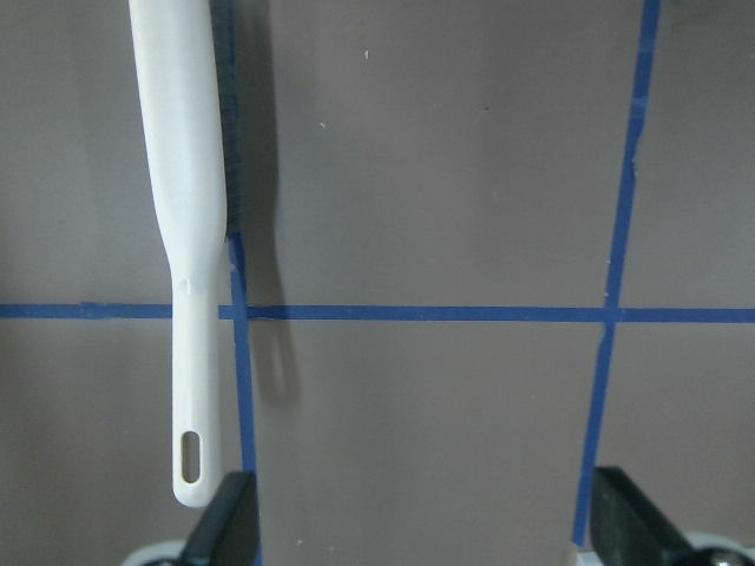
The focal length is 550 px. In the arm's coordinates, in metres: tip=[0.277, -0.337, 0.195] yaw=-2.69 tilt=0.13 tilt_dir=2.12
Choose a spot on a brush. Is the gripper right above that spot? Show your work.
Brush: pixel (189, 235)
Where the gripper would land: (394, 303)
Gap right in the image ≈ -0.109 m
Gap up in the image ≈ 0.056 m
Image right, in the arm's axes = (cos(yaw), sin(yaw)) = (cos(-2.69), sin(-2.69)) = (-0.900, -0.436)
Image up, in the arm's axes = (-sin(yaw), cos(yaw)) = (0.436, -0.900)
Move = gap right * image right + gap up * image up = -0.109 * (-0.900, -0.436) + 0.056 * (0.436, -0.900) = (0.123, -0.003) m
Target = tip + move = (0.277, -0.337) + (0.123, -0.003) = (0.400, -0.340) m
Distance to move = sqrt(0.123^2 + (-0.003)^2) = 0.123 m
Lined up (within 0.02 m)? 0.123 >= 0.02, so no
